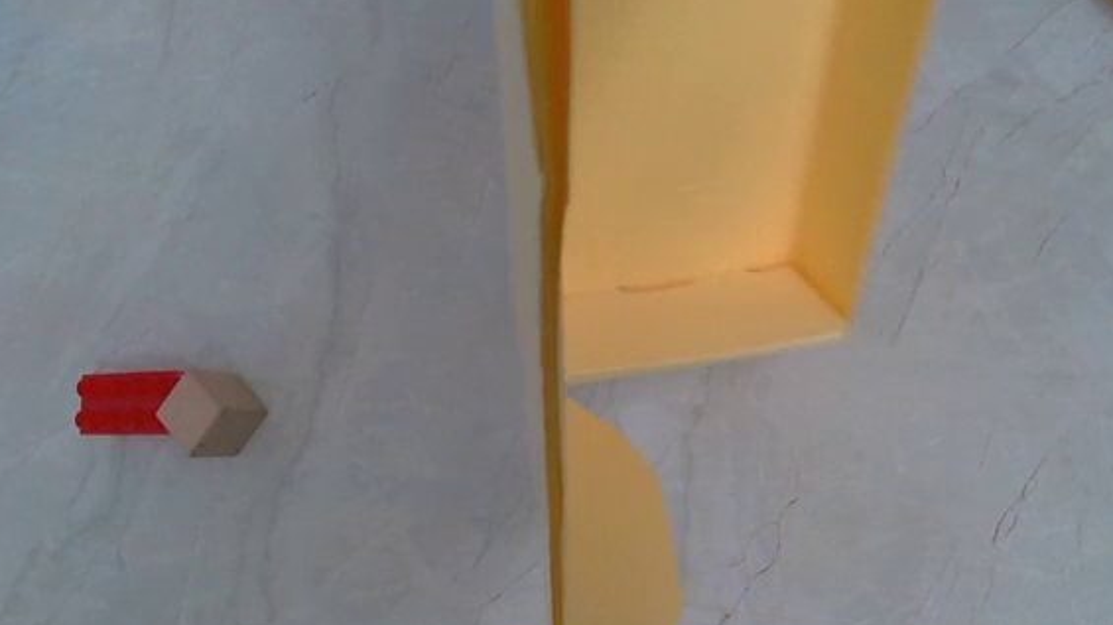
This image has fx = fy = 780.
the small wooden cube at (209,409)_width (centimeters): 4.0
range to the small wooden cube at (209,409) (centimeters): 35.1
